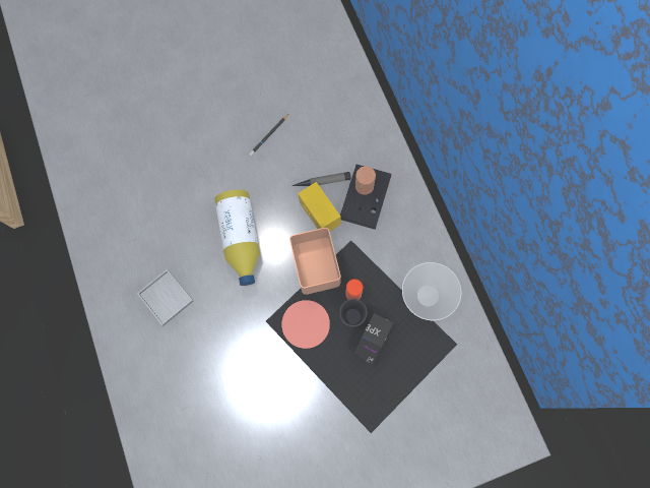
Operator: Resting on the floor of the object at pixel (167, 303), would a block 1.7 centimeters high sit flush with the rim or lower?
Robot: no
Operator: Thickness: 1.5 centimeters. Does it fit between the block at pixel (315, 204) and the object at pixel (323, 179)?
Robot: no
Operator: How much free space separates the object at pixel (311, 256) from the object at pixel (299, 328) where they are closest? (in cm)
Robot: ~1.2 centimeters
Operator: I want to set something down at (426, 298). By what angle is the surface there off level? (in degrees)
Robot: ~1°
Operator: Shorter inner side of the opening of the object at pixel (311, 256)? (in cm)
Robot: ~7.6 centimeters
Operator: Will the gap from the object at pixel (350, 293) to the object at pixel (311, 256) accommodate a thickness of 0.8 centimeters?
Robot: yes
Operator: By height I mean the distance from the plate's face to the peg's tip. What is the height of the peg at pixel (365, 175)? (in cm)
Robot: ~5.9 centimeters
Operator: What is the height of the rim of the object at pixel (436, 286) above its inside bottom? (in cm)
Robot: ~4.9 centimeters
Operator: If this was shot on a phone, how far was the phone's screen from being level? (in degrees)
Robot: ~16°
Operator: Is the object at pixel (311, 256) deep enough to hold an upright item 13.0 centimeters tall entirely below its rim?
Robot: no
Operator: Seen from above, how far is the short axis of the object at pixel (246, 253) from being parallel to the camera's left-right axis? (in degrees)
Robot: ~8°
